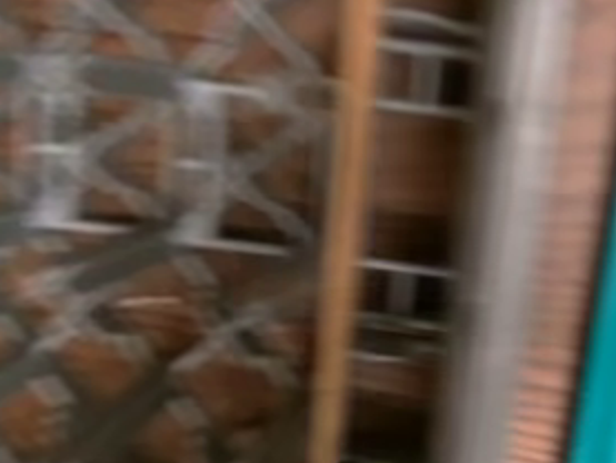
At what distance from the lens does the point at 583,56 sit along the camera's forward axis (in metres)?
0.233

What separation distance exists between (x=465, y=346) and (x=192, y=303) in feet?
0.321

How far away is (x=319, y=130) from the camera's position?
24.5cm

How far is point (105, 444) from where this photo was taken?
27.7 centimetres

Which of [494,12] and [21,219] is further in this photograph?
[21,219]

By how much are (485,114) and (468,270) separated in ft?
0.171

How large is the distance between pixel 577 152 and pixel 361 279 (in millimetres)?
85

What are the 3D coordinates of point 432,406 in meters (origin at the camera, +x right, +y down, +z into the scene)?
(0.044, 0.061, 0.249)

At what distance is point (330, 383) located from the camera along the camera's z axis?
10.07 inches

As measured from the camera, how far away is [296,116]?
0.246 metres

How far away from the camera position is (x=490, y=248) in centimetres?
24.0

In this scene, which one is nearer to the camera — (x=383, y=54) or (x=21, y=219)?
(x=383, y=54)

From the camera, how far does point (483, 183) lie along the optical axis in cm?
23.7

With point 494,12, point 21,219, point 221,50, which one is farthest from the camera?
point 21,219

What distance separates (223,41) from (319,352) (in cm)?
11.2

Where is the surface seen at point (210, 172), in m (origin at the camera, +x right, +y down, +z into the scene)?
(-0.033, -0.020, 0.255)

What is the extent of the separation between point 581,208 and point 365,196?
0.243 ft

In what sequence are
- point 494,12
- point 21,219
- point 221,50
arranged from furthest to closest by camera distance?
point 21,219, point 221,50, point 494,12

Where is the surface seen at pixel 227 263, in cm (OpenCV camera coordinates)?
(-2.7, 1.1, 25.8)

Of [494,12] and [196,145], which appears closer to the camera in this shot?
[494,12]

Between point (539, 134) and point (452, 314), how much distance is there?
0.221 feet

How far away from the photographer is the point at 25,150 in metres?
0.267

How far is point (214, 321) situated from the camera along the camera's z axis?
0.860ft
